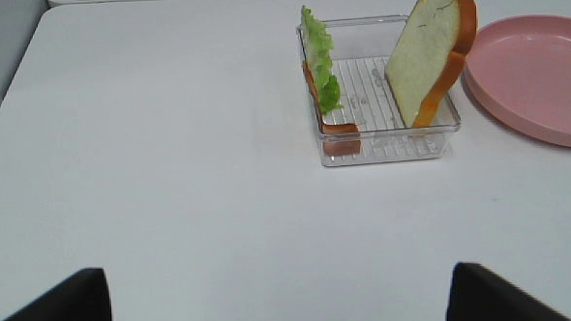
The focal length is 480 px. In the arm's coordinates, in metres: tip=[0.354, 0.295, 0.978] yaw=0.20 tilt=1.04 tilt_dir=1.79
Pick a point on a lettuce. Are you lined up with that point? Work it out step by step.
Lettuce: at (320, 54)
Spot straight below the gripper: below the picture
Error right in the picture ≈ 0.041 m
Error up in the picture ≈ 0.339 m
Picture right, in the arm's axes = (cos(yaw), sin(yaw)) = (cos(0.20), sin(0.20)) = (0.980, 0.199)
Picture up, in the arm's axes = (-sin(yaw), cos(yaw)) = (-0.199, 0.980)
Move = error right · picture right + error up · picture up = 0.041 · (0.980, 0.199) + 0.339 · (-0.199, 0.980) = (-0.027, 0.340) m
Target = tip + move = (0.354, 0.295) + (-0.027, 0.340) = (0.327, 0.635) m
Distance to move = √((-0.027)² + 0.340²) = 0.341 m
Lined up (within 0.02 m)? 0.341 ≥ 0.02, so no
